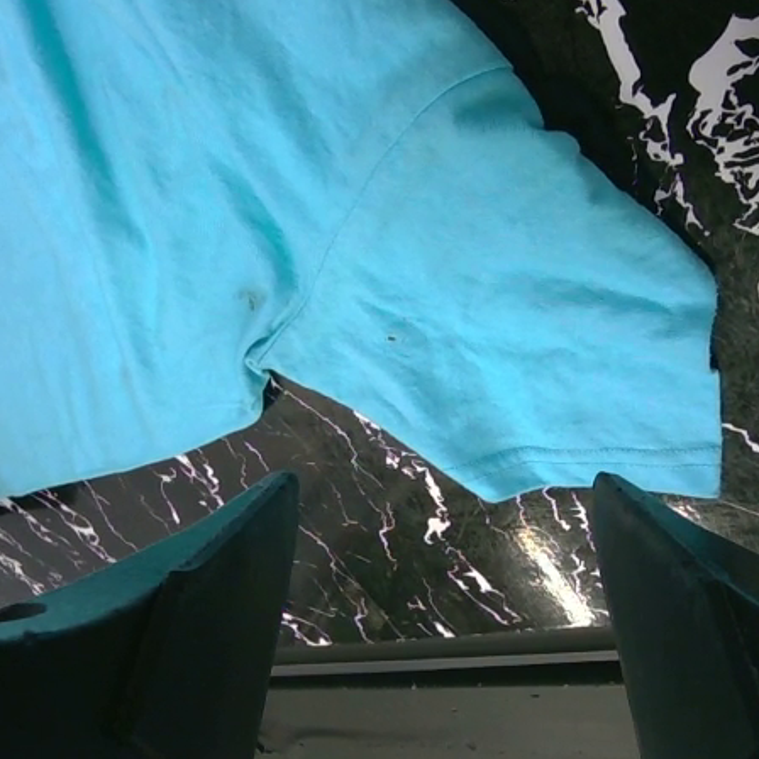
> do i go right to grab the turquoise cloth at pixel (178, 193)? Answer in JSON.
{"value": false}
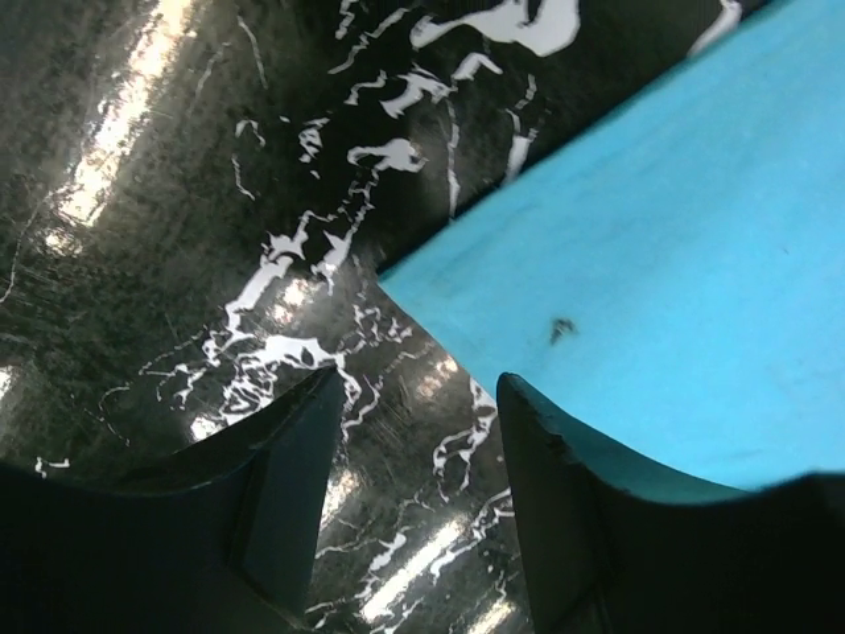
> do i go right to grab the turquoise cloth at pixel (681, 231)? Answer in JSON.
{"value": true}
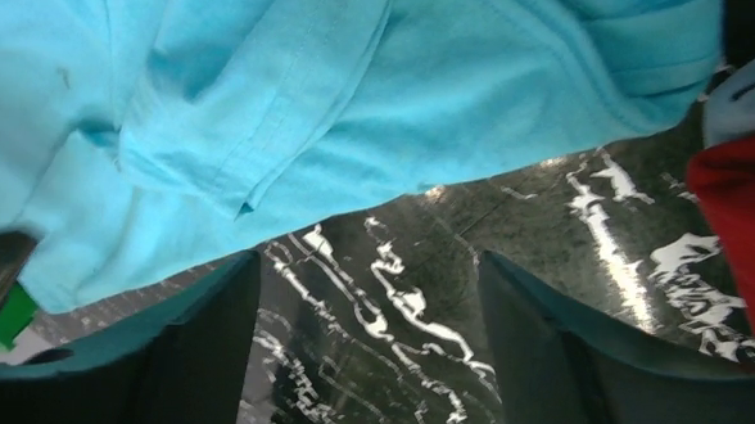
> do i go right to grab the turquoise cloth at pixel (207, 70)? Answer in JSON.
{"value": false}
